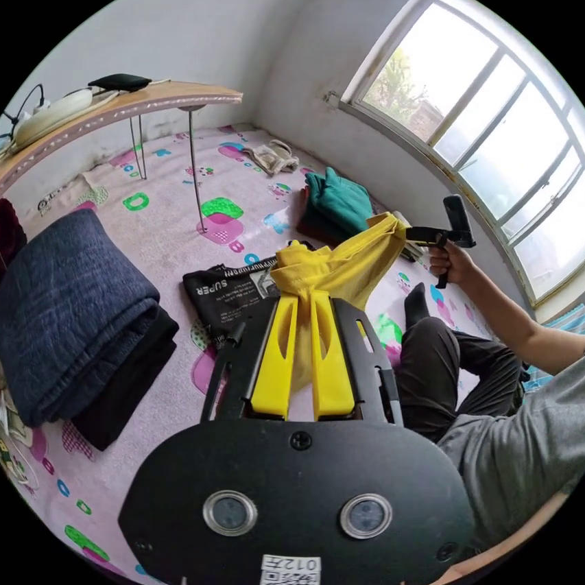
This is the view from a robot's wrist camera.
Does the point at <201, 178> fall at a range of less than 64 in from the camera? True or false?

True.

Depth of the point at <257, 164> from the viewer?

959 mm.

